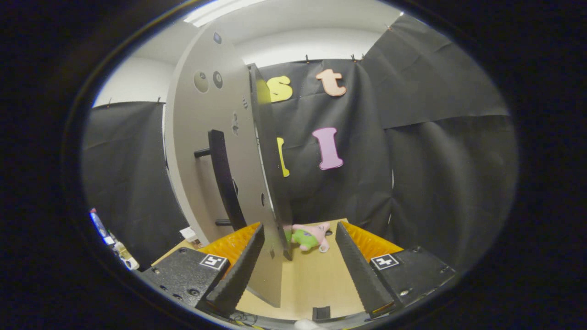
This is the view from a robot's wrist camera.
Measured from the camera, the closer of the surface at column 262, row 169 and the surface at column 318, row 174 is the surface at column 262, row 169.
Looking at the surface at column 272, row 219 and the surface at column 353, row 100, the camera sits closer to the surface at column 272, row 219.
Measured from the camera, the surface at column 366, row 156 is 99 cm away.
